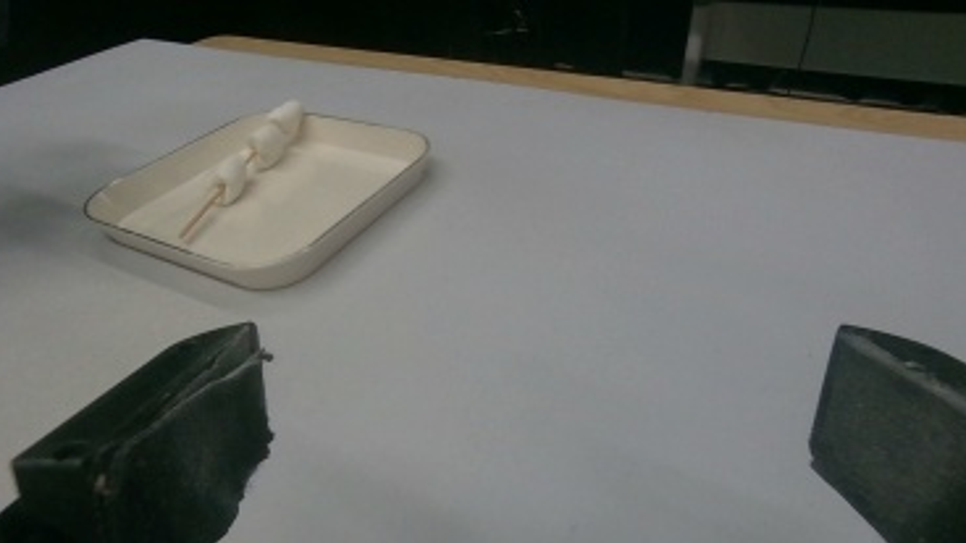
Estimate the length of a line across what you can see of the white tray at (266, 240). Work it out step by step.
Physical span ≈ 15.7 cm
Edge pixels: (158, 255), (403, 130)
Span in pixels = sqrt((403 - 158)^2 + (255 - 130)^2) = 275 px
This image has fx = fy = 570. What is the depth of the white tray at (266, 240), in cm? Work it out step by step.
Depth = focal length * physical span / span in pixels = 570 * 15.7 / 275 = 32.5 cm
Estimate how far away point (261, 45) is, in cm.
64.9
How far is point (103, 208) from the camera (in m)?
0.309
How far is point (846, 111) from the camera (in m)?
0.413
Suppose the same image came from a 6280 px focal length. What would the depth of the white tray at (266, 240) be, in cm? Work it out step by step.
Depth = focal length * physical span / span in pixels = 6280 * 15.7 / 275 = 358.5 cm
